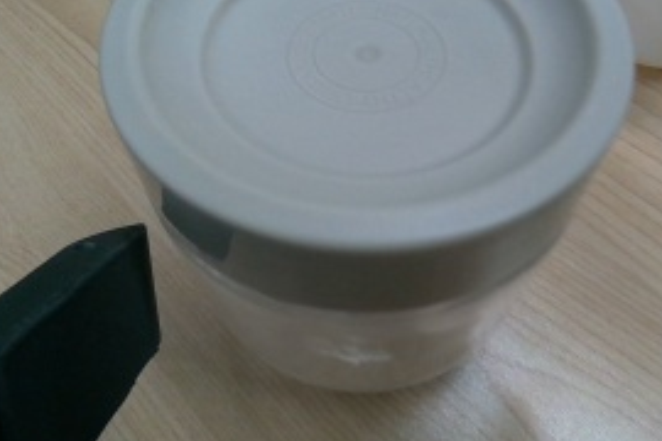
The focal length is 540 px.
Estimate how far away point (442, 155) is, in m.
0.075
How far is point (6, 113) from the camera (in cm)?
18.1
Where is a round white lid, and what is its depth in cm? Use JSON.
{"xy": [366, 69], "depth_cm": 8.4}
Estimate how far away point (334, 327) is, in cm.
8.2
